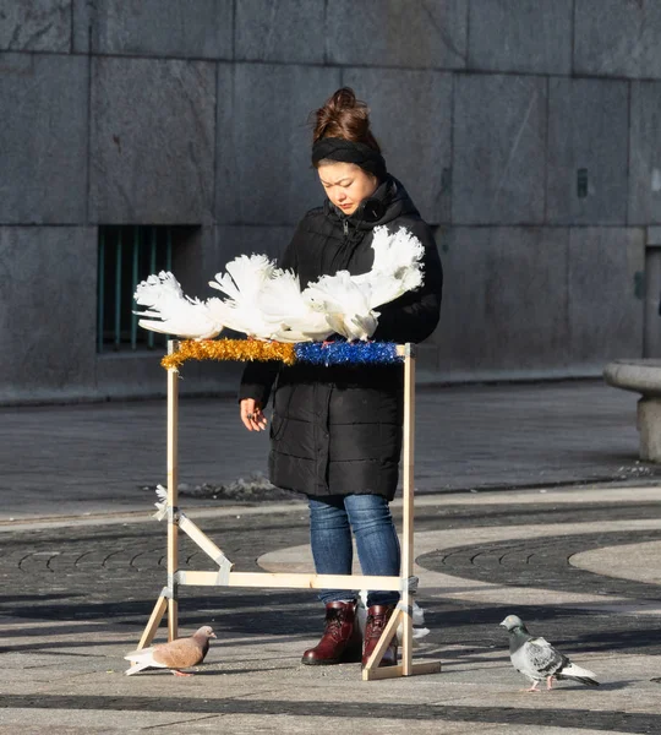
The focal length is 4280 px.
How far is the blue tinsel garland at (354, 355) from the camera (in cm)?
1346.9
